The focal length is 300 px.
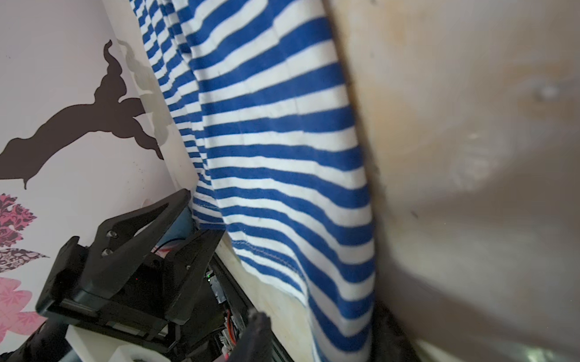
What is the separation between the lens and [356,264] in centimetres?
7.7

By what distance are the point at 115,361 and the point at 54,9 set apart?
1.978 feet

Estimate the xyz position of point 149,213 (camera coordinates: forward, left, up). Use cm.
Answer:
(25.9, 11.2, -2.4)

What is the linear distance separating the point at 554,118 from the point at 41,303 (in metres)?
0.279

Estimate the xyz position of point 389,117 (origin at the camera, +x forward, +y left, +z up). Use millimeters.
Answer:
(62, -22, 13)

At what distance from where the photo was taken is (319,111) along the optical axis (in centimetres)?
7.2

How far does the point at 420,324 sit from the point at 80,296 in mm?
228

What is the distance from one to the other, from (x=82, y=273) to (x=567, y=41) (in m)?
0.289

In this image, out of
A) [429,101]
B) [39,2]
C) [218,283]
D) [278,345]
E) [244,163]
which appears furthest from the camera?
[39,2]

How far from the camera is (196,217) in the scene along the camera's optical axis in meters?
0.252

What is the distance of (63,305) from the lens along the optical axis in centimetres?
22.5

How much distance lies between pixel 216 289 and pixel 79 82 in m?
0.454

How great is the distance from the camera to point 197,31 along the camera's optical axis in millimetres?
115

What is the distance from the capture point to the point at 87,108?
1.948 feet

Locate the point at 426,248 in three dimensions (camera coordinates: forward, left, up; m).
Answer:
(0.067, -0.032, -0.015)

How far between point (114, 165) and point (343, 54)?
668mm

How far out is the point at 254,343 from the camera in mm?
82

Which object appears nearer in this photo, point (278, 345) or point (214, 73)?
point (214, 73)

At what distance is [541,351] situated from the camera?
0.170 ft

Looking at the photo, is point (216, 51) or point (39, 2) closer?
point (216, 51)

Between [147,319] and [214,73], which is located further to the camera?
[147,319]

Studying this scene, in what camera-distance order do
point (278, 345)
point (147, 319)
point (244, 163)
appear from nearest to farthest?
point (244, 163)
point (147, 319)
point (278, 345)

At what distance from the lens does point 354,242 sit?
0.249 feet
